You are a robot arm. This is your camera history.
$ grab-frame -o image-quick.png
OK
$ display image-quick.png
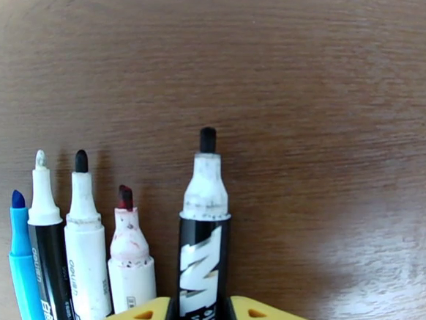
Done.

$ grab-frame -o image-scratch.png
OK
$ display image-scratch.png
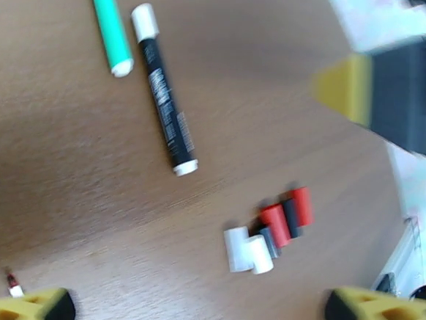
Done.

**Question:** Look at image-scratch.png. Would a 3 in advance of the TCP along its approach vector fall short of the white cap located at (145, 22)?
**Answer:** yep

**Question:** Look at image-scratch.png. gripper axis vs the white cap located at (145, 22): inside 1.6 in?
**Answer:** nope

